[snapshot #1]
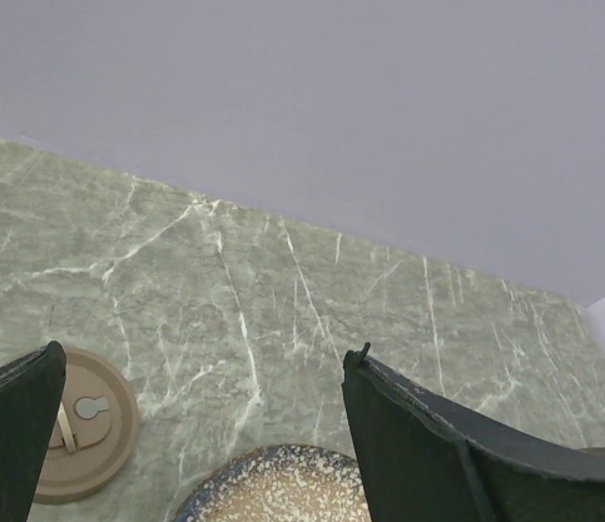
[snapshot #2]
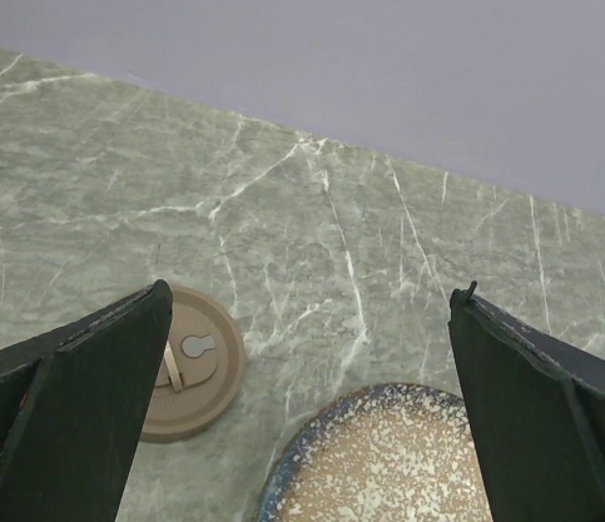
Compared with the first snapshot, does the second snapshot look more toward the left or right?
Left.
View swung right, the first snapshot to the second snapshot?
No.
